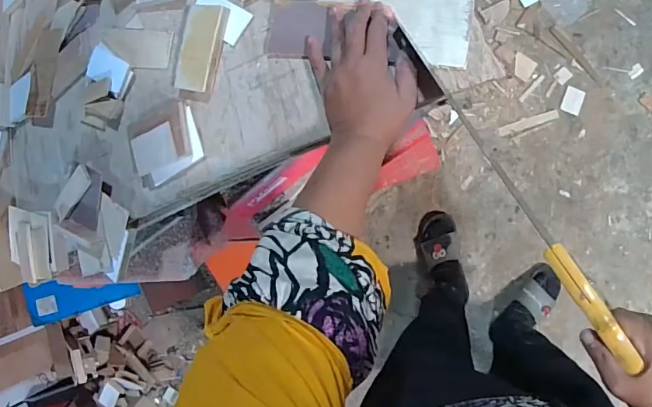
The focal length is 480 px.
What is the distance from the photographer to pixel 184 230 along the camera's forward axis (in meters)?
0.71

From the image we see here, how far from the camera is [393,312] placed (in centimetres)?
130.7

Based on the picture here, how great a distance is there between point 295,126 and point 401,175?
43.6cm

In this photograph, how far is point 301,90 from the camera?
0.52 m

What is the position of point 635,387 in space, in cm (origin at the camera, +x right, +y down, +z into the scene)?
(26.2, 16.8, 33.3)

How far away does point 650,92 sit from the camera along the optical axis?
3.188ft

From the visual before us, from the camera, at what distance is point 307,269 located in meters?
0.36

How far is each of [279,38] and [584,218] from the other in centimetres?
90.7

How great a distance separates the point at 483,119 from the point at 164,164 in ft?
2.76

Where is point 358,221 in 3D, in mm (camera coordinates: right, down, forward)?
(29, 16, 427)

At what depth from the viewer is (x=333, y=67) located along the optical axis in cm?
48.3

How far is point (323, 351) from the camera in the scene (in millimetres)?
318

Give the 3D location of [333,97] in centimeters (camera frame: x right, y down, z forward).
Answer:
(0.5, -10.7, 48.3)

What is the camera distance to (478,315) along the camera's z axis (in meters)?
1.20

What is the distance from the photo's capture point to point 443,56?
46.7 cm
